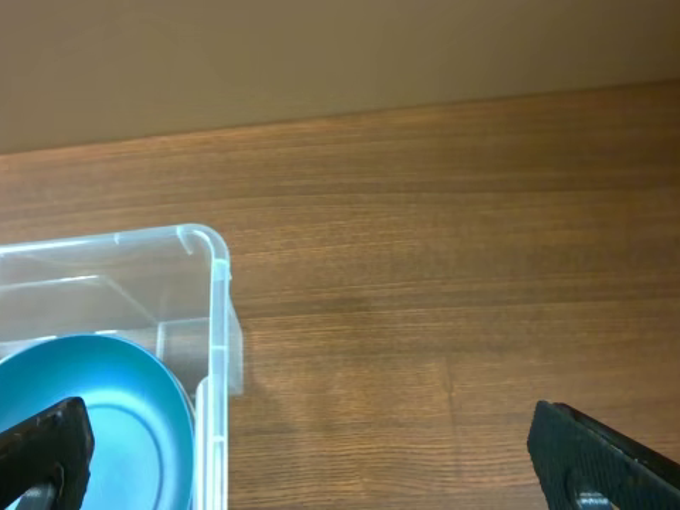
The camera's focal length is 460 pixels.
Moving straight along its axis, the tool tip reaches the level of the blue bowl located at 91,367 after 20.9 centimeters.
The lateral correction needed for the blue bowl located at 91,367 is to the left.
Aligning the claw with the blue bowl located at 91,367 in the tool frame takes 17.8 centimeters to the left and 15.4 centimeters down.
